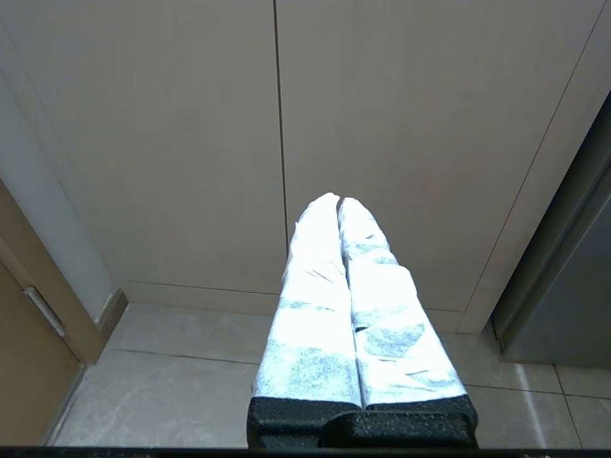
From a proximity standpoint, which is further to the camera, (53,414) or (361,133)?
(53,414)

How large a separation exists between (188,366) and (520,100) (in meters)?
0.993

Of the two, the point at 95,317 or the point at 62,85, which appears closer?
the point at 62,85

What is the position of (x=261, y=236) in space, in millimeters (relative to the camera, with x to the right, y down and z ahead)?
(-104, 18, 988)

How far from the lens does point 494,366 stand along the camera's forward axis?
1077mm

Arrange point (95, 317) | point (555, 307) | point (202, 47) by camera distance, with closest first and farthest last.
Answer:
point (202, 47) → point (555, 307) → point (95, 317)

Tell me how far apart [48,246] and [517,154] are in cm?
99.7

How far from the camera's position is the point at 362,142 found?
0.777 m

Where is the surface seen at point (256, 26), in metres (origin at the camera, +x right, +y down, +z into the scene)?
(-0.078, -0.321, 0.656)

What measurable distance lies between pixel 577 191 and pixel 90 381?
1224 millimetres

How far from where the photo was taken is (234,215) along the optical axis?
95.3 cm

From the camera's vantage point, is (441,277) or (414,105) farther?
(441,277)

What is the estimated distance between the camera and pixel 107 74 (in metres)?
0.745

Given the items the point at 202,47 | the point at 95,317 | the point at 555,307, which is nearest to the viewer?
the point at 202,47

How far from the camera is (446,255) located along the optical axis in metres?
0.950

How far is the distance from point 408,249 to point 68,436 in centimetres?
93.7

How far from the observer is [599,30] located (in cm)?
59.9

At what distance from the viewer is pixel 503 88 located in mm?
675

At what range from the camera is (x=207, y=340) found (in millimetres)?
1176

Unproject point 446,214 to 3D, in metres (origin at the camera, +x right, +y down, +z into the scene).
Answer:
(0.295, -0.031, 0.868)

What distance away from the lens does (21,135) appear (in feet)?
2.701

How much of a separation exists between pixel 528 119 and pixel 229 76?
518 mm

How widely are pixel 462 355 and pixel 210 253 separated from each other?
2.368 ft
